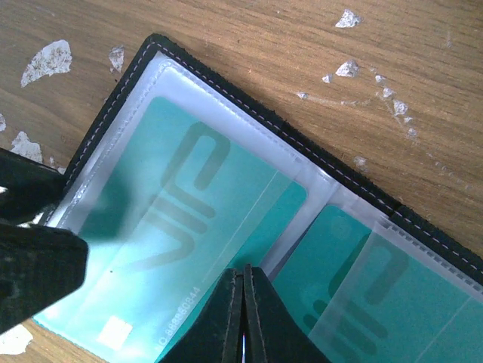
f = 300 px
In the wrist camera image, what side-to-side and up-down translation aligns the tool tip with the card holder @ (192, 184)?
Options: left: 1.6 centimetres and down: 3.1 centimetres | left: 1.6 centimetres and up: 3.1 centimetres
left: 1.6 centimetres and up: 3.1 centimetres

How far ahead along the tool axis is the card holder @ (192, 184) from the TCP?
0.9 centimetres.

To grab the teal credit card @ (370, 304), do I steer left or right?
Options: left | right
right

